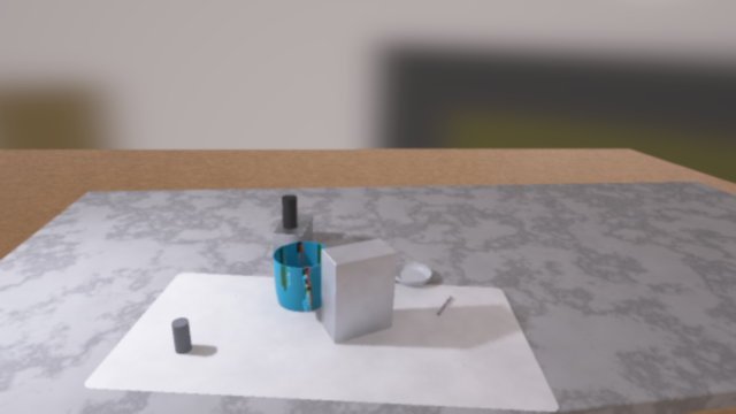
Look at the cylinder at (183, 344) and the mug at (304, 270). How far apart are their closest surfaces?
~14.2 cm

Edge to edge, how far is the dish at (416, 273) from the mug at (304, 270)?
~11.9 cm

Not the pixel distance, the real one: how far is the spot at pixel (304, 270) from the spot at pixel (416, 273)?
~24.4 cm

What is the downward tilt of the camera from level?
~21 degrees

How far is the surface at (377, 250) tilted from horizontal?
~1 degree

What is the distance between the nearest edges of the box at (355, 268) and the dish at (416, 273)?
~8.5 cm

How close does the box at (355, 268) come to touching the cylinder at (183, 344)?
~18.2 cm

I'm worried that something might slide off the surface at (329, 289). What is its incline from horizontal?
~90 degrees

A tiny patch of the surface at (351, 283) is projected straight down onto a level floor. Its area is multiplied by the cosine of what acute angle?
~90 degrees

